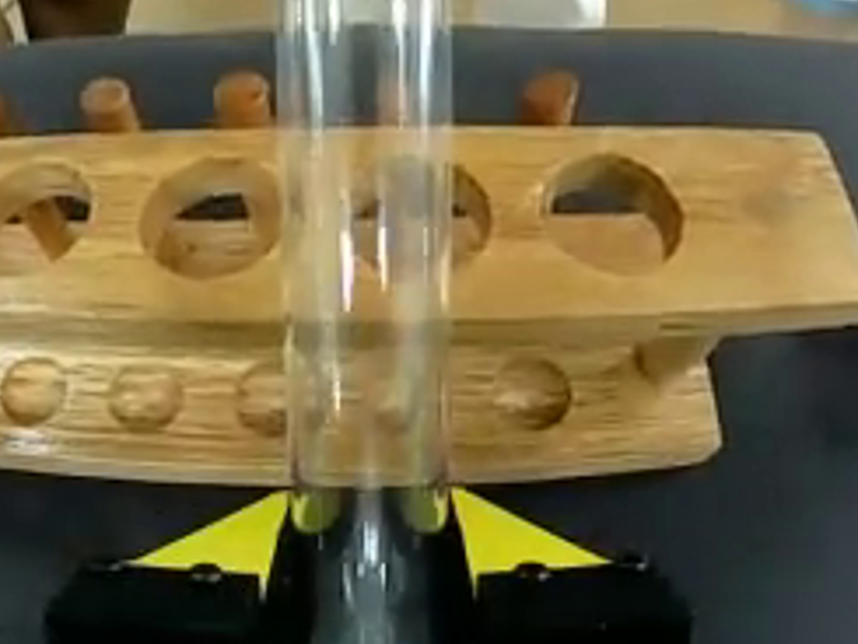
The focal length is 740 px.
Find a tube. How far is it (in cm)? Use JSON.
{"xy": [362, 43], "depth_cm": 8.4}
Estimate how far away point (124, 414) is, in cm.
16.1
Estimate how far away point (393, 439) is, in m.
0.088
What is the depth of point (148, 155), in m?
0.113
